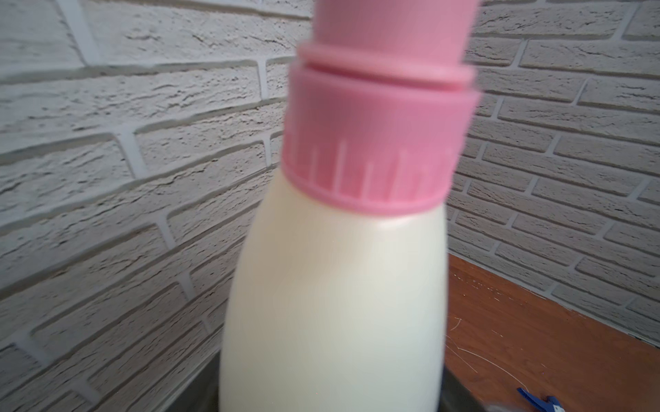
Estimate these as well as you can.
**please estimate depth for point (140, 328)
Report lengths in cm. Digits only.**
29.4

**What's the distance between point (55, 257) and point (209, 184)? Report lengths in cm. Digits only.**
14.9

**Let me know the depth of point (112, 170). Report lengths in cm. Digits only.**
21.7

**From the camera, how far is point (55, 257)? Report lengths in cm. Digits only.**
20.7

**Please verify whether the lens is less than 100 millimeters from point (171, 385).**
yes

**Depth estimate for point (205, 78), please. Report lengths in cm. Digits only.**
25.3

